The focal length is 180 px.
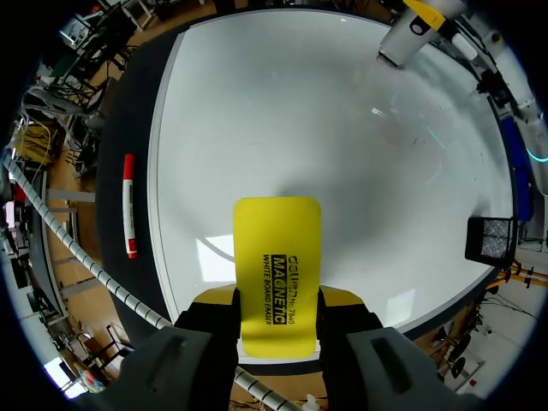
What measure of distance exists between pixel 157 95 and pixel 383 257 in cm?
37.5

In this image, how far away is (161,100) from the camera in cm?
18.1

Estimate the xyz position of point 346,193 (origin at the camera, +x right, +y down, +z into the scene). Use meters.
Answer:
(0.070, -0.017, 0.177)

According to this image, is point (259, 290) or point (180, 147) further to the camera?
point (180, 147)

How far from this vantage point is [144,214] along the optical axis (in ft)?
0.612

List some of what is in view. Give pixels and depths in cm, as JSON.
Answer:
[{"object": "eraser", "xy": [277, 248], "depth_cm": 9.1}]

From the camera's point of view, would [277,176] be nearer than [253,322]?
No

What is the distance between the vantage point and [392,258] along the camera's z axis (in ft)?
0.578

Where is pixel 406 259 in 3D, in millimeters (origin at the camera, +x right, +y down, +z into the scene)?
(157, 61, 176)

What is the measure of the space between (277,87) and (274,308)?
0.218 meters

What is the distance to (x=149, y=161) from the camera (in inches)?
7.12

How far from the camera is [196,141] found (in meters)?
0.180

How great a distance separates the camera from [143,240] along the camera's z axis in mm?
186

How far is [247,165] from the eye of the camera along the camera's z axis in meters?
0.179

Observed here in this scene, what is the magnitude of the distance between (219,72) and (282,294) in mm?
259

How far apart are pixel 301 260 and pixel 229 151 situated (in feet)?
0.456

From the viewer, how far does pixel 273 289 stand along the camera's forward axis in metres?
0.089
